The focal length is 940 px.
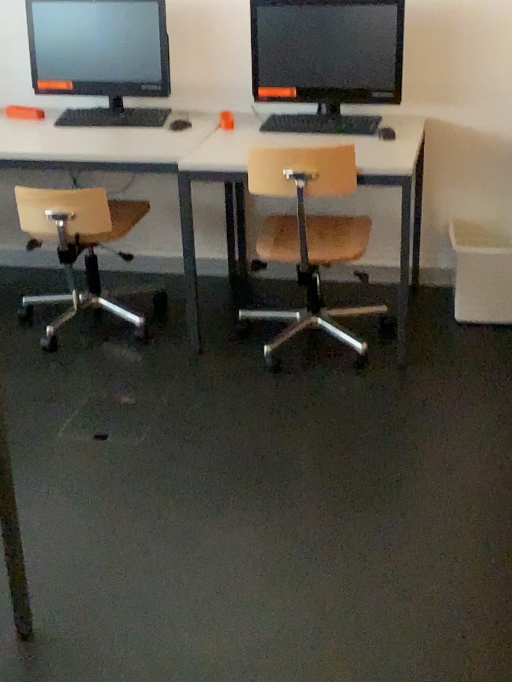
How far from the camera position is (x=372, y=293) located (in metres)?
3.82

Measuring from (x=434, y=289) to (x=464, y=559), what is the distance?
71.3 inches

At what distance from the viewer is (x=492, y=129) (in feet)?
12.2

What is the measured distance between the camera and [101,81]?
3811 millimetres

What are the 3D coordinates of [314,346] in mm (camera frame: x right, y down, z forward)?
(213, 20, 3444)

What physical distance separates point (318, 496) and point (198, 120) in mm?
1811

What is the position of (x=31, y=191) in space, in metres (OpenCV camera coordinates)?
(-0.89, -0.59, 3.74)

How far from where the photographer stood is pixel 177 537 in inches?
99.3

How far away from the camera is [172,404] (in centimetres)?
319

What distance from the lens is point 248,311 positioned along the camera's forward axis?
3.75 meters

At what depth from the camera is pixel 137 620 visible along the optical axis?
2239 mm

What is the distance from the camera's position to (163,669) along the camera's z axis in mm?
2098

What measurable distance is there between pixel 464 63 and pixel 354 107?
0.49 metres

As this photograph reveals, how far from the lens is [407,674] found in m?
2.06

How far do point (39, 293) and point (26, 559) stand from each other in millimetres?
1862

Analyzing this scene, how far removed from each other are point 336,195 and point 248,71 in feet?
2.81

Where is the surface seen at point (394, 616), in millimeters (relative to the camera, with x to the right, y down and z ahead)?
(320, 635, 2221)
